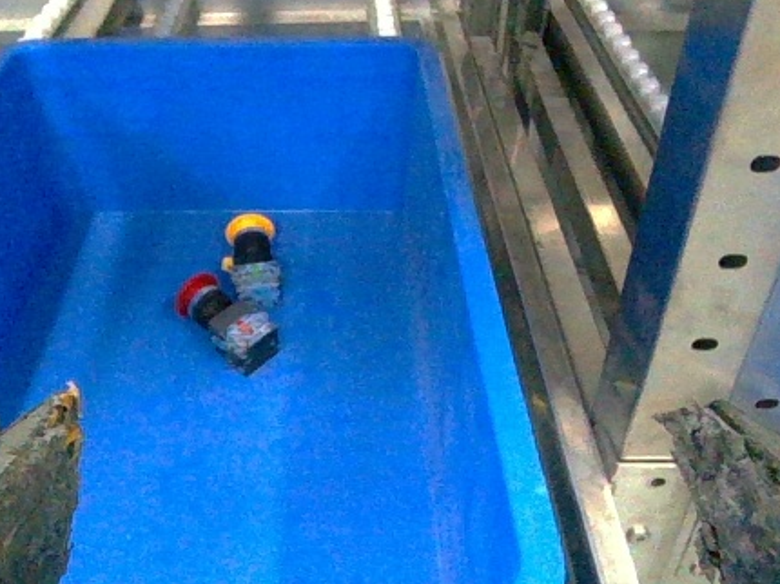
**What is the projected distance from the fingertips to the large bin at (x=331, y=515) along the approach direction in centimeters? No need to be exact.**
22 cm in the pointing direction.

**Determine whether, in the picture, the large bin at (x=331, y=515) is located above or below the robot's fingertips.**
The large bin at (x=331, y=515) appears below the robot's fingertips in the picture.

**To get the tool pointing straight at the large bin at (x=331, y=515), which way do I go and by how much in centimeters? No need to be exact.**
Move 1 cm to the left and 28 cm down.

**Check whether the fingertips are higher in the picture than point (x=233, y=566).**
Yes.

